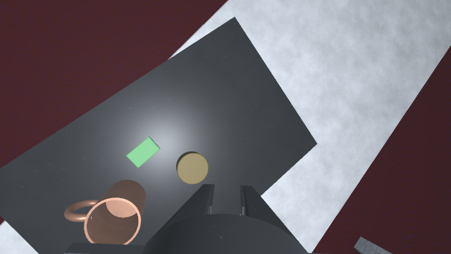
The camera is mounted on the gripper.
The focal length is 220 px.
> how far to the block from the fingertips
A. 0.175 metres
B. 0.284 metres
B
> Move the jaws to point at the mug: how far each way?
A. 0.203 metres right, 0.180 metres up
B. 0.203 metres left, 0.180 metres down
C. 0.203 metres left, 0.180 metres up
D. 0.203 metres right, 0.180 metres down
B
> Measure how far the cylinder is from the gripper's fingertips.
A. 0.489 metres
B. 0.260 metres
B
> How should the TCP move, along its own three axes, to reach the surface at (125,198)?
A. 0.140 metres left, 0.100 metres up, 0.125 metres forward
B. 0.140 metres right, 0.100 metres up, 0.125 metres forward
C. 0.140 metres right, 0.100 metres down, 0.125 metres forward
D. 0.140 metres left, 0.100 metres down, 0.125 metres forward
D
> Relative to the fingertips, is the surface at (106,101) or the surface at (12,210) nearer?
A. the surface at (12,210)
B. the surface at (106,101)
B
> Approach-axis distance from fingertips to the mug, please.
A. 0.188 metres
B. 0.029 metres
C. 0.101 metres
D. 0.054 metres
A
